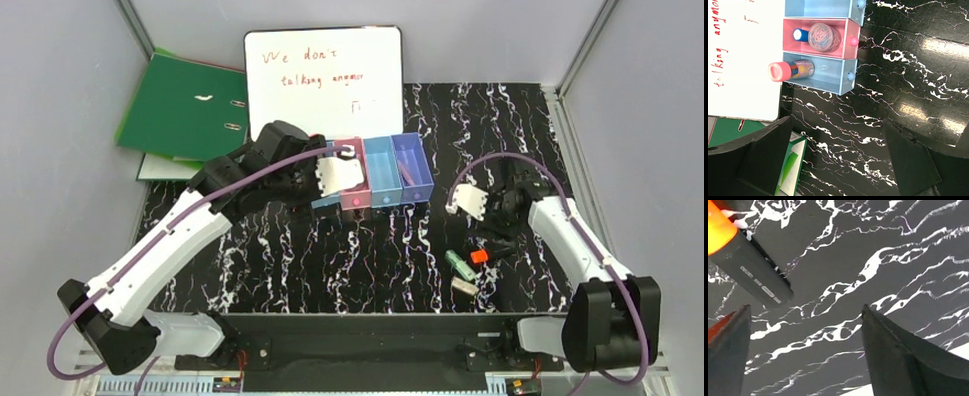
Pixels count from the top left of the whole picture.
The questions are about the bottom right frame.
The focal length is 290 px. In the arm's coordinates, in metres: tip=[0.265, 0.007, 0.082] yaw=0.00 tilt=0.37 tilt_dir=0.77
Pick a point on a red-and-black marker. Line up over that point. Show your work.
Red-and-black marker: at (735, 253)
Spot straight below the gripper: (777, 243)
Offset right in the image ≈ -0.030 m
Offset up in the image ≈ 0.005 m, after correcting for the viewing angle (in raw pixels, the point is below the landing spot)
Image right, in the arm's axes = (cos(yaw), sin(yaw)) = (cos(0.00), sin(0.00)) = (1.000, 0.000)
Image up, in the arm's axes = (-sin(yaw), cos(yaw)) = (0.000, 1.000)
Move = offset right · image right + offset up · image up = -0.030 · (1.000, 0.000) + 0.005 · (0.000, 1.000) = (-0.030, 0.005) m
Target = tip + move = (0.265, 0.007) + (-0.030, 0.005) = (0.235, 0.012) m
Length of the move = √((-0.030)² + 0.005²) = 0.030 m
Already lined up (within 0.02 m)? 0.030 ≥ 0.02, so no
